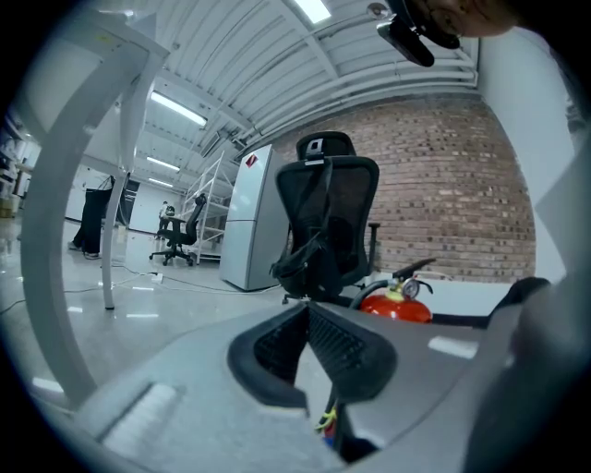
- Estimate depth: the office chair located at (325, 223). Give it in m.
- Looks like 0.503 metres.
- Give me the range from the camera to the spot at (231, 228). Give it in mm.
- That's 1363 millimetres.
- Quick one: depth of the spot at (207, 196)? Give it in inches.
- About 90.7 inches from the camera.
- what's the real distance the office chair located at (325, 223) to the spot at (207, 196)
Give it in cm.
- roughly 269.0 centimetres
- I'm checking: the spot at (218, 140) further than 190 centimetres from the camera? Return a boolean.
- true
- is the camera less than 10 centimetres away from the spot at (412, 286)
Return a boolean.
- false
